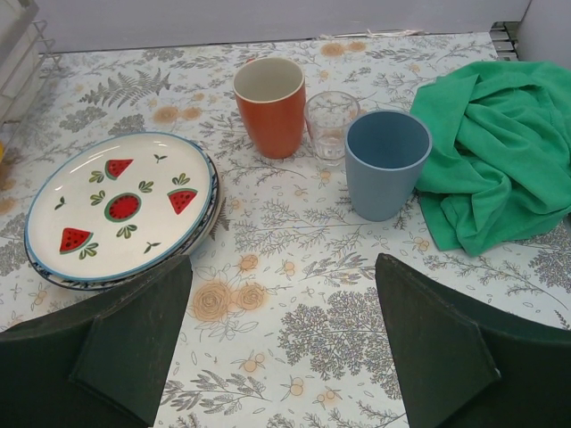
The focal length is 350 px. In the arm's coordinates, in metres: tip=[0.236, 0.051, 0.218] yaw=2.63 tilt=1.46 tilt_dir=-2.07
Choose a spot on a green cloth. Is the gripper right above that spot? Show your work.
Green cloth: at (494, 183)
Spot straight below the gripper: (309, 363)
Gap right in the picture: about 0.180 m
Gap up in the picture: about 0.140 m
Picture right, in the arm's axes = (cos(yaw), sin(yaw)) = (cos(2.63), sin(2.63)) = (-0.872, 0.490)
Picture up, in the arm's axes = (-sin(yaw), cos(yaw)) = (-0.490, -0.872)
Move = gap right * picture right + gap up * picture up = 0.180 * (-0.872, 0.490) + 0.140 * (-0.490, -0.872) = (-0.226, -0.034) m
New position = tip + move = (0.236, 0.051) + (-0.226, -0.034) = (0.010, 0.017) m
Distance to move = sqrt((-0.226)^2 + (-0.034)^2) = 0.229 m
Lined up (within 0.02 m)? 0.229 >= 0.02, so no
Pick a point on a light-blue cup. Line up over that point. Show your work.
Light-blue cup: at (387, 143)
Spot straight below the gripper: (309, 363)
Gap right in the picture: about 0.091 m
Gap up in the picture: about 0.199 m
Picture right, in the arm's axes = (cos(yaw), sin(yaw)) = (cos(2.63), sin(2.63)) = (-0.872, 0.490)
Picture up, in the arm's axes = (-sin(yaw), cos(yaw)) = (-0.490, -0.872)
Move = gap right * picture right + gap up * picture up = 0.091 * (-0.872, 0.490) + 0.199 * (-0.490, -0.872) = (-0.177, -0.129) m
New position = tip + move = (0.236, 0.051) + (-0.177, -0.129) = (0.059, -0.078) m
Distance to move = sqrt((-0.177)^2 + (-0.129)^2) = 0.219 m
Lined up to begin with (within 0.02 m)? 0.219 >= 0.02, so no
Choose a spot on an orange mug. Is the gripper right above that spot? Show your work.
Orange mug: at (268, 84)
Spot straight below the gripper: (309, 363)
Gap right in the picture: about -0.036 m
Gap up in the picture: about 0.302 m
Picture right, in the arm's axes = (cos(yaw), sin(yaw)) = (cos(2.63), sin(2.63)) = (-0.872, 0.490)
Picture up, in the arm's axes = (-sin(yaw), cos(yaw)) = (-0.490, -0.872)
Move = gap right * picture right + gap up * picture up = -0.036 * (-0.872, 0.490) + 0.302 * (-0.490, -0.872) = (-0.117, -0.281) m
New position = tip + move = (0.236, 0.051) + (-0.117, -0.281) = (0.119, -0.230) m
Distance to move = sqrt((-0.117)^2 + (-0.281)^2) = 0.304 m
Lined up (within 0.02 m)? 0.304 >= 0.02, so no
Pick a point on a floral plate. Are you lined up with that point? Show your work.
Floral plate: at (121, 205)
Spot straight below the gripper: (309, 363)
Gap right in the picture: about -0.205 m
Gap up in the picture: about 0.163 m
Picture right, in the arm's axes = (cos(yaw), sin(yaw)) = (cos(2.63), sin(2.63)) = (-0.872, 0.490)
Picture up, in the arm's axes = (-sin(yaw), cos(yaw)) = (-0.490, -0.872)
Move = gap right * picture right + gap up * picture up = -0.205 * (-0.872, 0.490) + 0.163 * (-0.490, -0.872) = (0.099, -0.243) m
New position = tip + move = (0.236, 0.051) + (0.099, -0.243) = (0.335, -0.192) m
Distance to move = sqrt(0.099^2 + (-0.243)^2) = 0.262 m
Lined up (within 0.02 m)? 0.262 >= 0.02, so no
